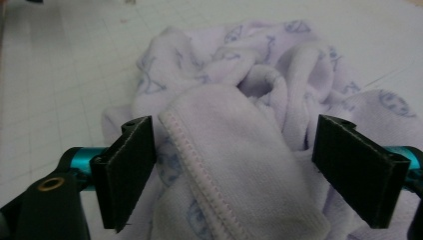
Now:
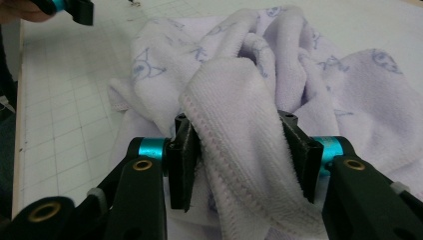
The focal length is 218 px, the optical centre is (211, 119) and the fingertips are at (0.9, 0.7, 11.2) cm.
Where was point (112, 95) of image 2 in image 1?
[105, 126]
